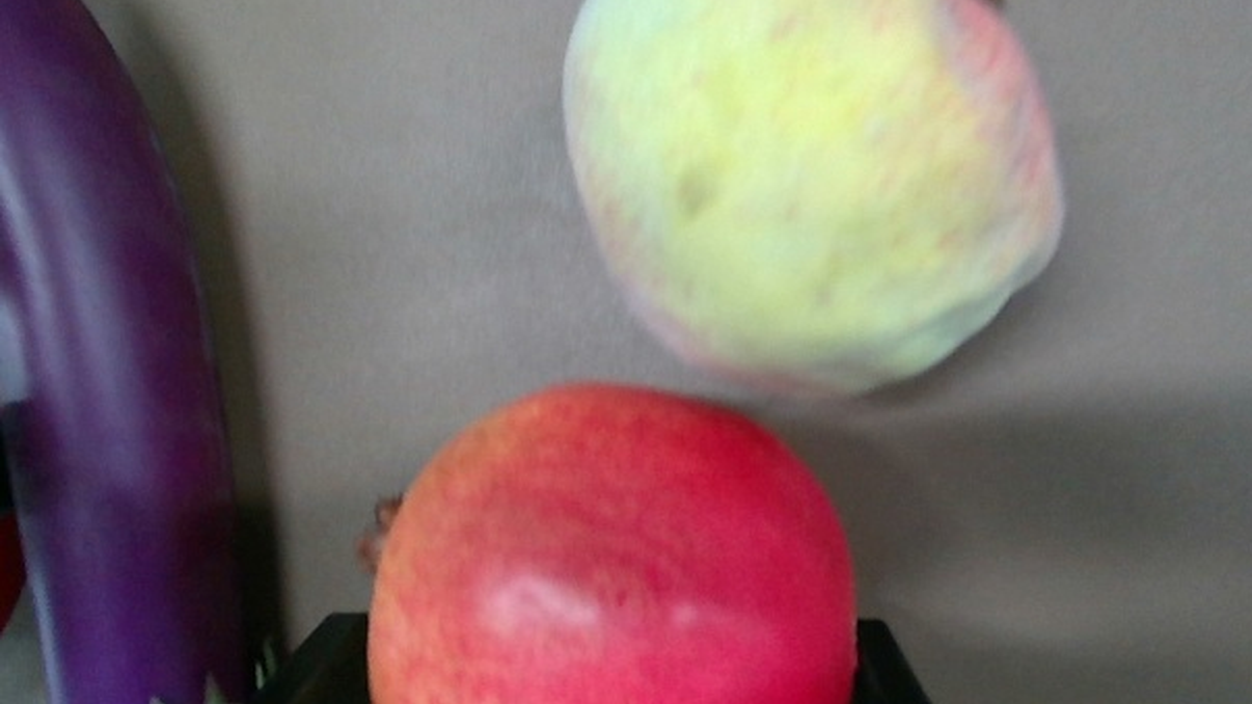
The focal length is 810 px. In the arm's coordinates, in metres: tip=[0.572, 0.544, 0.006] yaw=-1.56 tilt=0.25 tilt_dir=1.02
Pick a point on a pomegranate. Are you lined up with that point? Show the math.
Pomegranate: pixel (613, 611)
Going straight down, the gripper lands at: (616, 636)
Gap right in the picture ≈ 0.016 m
Gap up in the picture ≈ 0.023 m
Picture right, in the arm's axes = (cos(yaw), sin(yaw)) = (cos(-1.56), sin(-1.56)) = (0.011, -1.000)
Picture up, in the arm's axes = (-sin(yaw), cos(yaw)) = (1.000, 0.011)
Move = gap right × picture right + gap up × picture up = 0.016 × (0.011, -1.000) + 0.023 × (1.000, 0.011) = (0.023, -0.016) m
Target = tip + move = (0.572, 0.544) + (0.023, -0.016) = (0.595, 0.528) m
Length of the move = √(0.023² + (-0.016)²) = 0.028 m
Lined up (within 0.02 m)? 0.028 ≥ 0.02, so no
